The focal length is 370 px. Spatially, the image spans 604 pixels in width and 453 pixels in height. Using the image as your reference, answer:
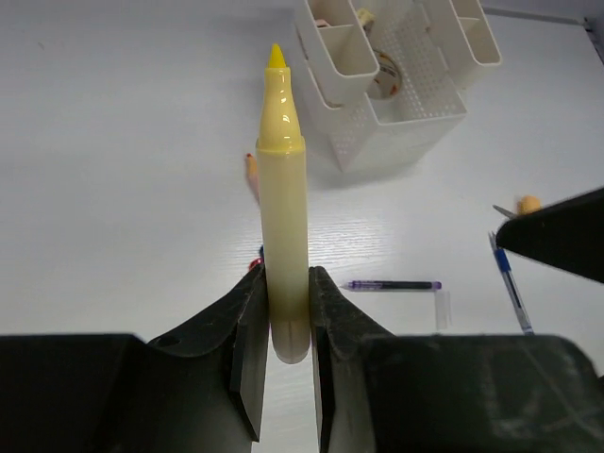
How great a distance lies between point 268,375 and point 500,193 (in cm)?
51.2

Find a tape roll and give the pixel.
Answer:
[382,75]

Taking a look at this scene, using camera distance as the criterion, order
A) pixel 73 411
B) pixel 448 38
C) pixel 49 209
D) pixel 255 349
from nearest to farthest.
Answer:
pixel 73 411
pixel 255 349
pixel 49 209
pixel 448 38

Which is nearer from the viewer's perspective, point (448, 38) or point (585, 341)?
point (448, 38)

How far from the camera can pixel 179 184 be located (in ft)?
1.276

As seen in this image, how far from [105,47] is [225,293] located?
31.9 cm

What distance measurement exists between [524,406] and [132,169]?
409 mm

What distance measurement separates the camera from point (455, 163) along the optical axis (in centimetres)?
50.7

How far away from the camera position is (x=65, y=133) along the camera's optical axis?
37.5 centimetres

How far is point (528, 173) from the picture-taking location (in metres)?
0.540

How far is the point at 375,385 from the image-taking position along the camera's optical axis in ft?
0.105

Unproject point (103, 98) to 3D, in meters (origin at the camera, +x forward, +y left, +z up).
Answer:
(0.400, 0.220, 0.145)

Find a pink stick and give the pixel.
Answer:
[254,177]

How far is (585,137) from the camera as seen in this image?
1.993 ft

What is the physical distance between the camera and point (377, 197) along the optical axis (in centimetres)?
45.0

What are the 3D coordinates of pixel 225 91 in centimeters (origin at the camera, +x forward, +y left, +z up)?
(44.6, 9.6, 17.0)

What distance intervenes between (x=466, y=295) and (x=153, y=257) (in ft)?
1.156

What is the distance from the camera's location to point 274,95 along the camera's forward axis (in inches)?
3.73

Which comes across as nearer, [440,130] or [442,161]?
[440,130]

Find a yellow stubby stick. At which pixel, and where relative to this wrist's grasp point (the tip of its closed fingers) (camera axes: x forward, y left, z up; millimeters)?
(284, 189), offset (-49, 0, 28)
